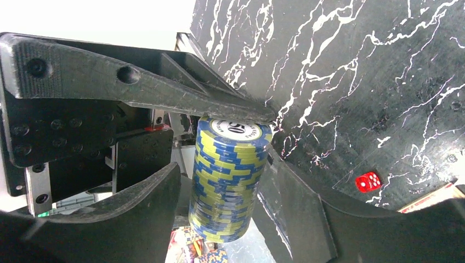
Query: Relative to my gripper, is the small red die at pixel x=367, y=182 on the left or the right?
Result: Right for the small red die at pixel x=367, y=182.
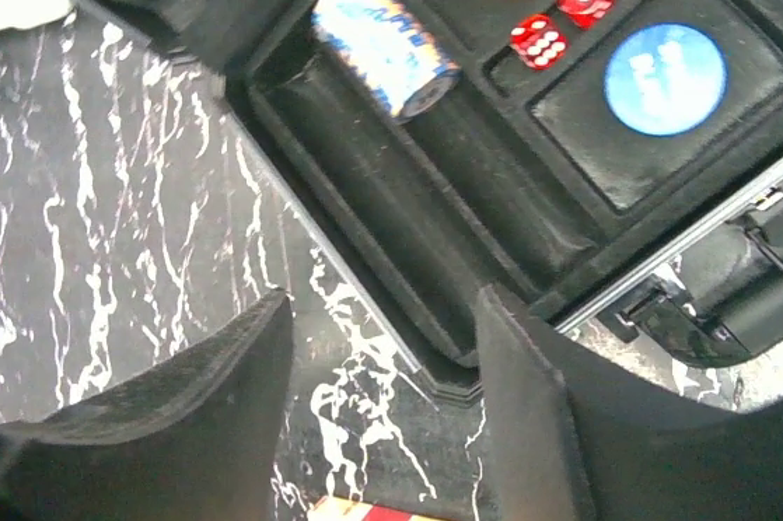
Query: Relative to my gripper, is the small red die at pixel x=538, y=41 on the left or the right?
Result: Right for the small red die at pixel x=538, y=41.
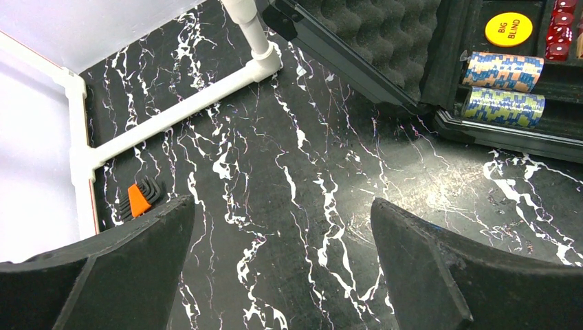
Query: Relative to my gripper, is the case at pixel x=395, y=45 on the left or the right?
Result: Right for the case at pixel x=395, y=45.
